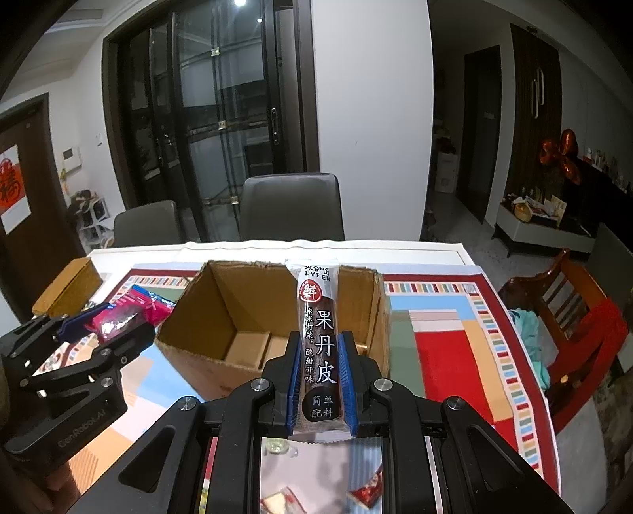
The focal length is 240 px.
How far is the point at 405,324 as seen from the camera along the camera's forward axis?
1.337 feet

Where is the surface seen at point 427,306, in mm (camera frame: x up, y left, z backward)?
(-65, -207, -436)

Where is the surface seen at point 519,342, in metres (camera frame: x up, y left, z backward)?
(-0.131, -0.374, -0.332)

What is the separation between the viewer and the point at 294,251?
24.13 inches

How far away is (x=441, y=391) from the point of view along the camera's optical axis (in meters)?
0.295

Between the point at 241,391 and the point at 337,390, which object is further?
the point at 337,390

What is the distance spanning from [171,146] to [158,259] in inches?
48.35

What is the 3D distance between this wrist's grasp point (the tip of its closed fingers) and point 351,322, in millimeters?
219

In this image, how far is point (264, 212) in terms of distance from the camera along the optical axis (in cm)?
87.7

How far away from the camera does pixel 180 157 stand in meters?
1.313

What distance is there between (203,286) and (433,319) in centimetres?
38.5

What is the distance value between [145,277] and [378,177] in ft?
3.819

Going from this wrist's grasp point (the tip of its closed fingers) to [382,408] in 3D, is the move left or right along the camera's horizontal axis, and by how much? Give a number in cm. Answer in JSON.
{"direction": "right", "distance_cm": 1.9}

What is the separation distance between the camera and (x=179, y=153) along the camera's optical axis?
50.92 inches

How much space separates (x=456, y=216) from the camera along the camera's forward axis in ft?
8.091

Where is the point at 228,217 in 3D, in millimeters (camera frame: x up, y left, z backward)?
(387, 649, -1616)

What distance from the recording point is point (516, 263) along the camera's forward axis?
67.14 inches

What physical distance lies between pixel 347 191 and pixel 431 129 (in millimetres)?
589

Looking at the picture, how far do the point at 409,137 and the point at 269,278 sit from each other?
1152 millimetres

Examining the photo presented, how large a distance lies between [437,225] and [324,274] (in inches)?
99.38

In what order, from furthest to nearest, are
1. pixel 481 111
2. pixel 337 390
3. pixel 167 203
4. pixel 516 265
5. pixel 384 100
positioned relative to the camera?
1. pixel 481 111
2. pixel 516 265
3. pixel 384 100
4. pixel 167 203
5. pixel 337 390

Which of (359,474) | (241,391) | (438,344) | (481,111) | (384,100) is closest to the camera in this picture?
(241,391)

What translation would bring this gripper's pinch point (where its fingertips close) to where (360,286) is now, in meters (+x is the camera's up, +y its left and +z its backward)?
(0.020, -0.049, -0.170)

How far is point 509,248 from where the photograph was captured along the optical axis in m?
1.790

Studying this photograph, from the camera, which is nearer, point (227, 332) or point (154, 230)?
point (227, 332)

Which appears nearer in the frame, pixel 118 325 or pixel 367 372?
pixel 367 372

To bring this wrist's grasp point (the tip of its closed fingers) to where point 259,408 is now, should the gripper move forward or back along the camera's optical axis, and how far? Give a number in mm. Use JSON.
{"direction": "back", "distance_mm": 61}
